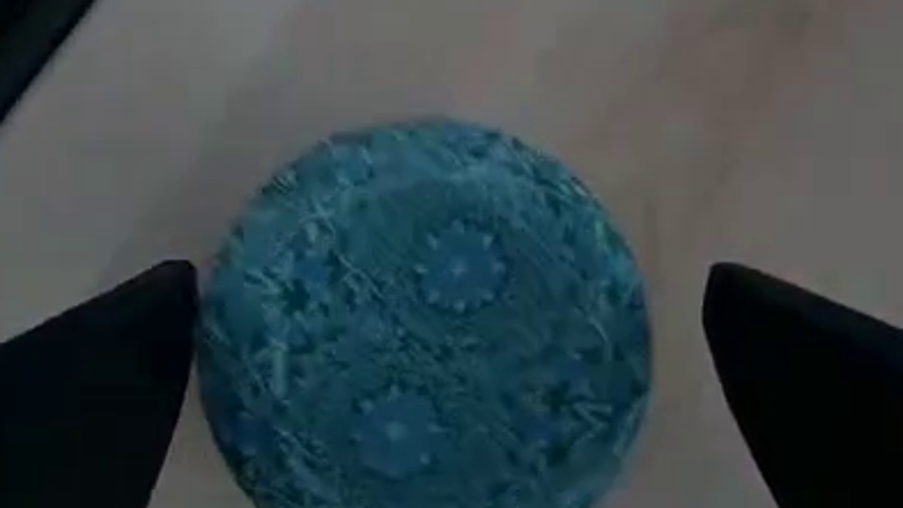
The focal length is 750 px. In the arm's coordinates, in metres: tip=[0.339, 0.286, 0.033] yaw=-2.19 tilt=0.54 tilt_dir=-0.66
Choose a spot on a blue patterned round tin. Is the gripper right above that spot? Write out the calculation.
Blue patterned round tin: pixel (419, 339)
Where the gripper would land: (449, 299)
Offset right in the picture ≈ -0.006 m
Offset up in the picture ≈ -0.005 m
Picture right, in the arm's axes = (cos(yaw), sin(yaw)) = (cos(-2.19), sin(-2.19)) = (-0.580, -0.814)
Picture up, in the arm's axes = (-sin(yaw), cos(yaw)) = (0.814, -0.580)
Move = offset right * picture right + offset up * picture up = -0.006 * (-0.580, -0.814) + (-0.005) * (0.814, -0.580) = (-0.001, 0.008) m
New position = tip + move = (0.339, 0.286) + (-0.001, 0.008) = (0.338, 0.294) m
Distance to move = sqrt((-0.001)^2 + 0.008^2) = 0.008 m
Lined up (within 0.02 m)? 0.008 < 0.02, so yes
